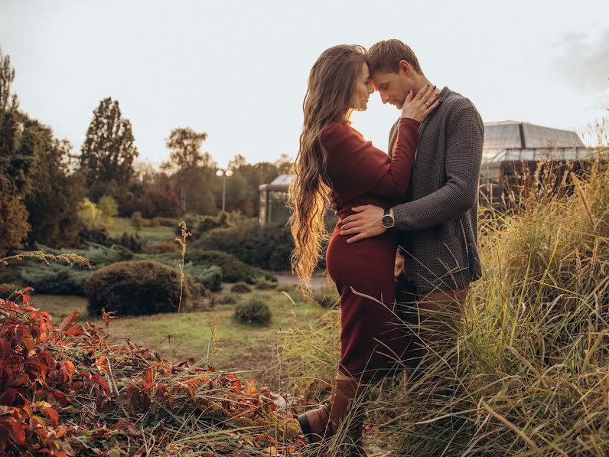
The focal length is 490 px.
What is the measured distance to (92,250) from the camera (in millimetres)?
9947

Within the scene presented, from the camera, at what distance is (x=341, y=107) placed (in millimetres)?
2327

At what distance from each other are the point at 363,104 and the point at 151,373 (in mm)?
1657

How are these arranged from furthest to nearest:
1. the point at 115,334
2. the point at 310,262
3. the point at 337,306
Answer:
the point at 115,334 > the point at 337,306 > the point at 310,262

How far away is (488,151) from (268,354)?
56.0ft

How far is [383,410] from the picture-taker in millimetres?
2246

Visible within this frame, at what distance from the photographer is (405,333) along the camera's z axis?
7.48 feet

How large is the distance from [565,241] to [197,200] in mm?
28781

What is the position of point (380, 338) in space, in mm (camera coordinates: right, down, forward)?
(341, 494, 2197)

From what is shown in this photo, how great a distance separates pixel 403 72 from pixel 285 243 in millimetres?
11430

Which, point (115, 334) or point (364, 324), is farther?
point (115, 334)

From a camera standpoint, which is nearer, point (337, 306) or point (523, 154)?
point (337, 306)

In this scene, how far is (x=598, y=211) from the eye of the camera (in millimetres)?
2906

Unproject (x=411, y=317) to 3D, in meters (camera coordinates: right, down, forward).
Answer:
(0.51, 0.42, 2.35)

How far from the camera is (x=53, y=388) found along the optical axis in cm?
208

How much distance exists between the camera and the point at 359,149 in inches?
87.4

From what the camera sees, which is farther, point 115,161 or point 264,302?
point 115,161

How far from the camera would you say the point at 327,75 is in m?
2.34

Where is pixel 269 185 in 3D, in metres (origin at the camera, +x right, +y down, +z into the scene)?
(-1.34, -1.65, 18.81)

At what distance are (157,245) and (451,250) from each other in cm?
1268

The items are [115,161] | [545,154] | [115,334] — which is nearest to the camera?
[545,154]

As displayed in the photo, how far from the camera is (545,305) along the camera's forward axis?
283 cm

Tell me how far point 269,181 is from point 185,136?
6437 mm
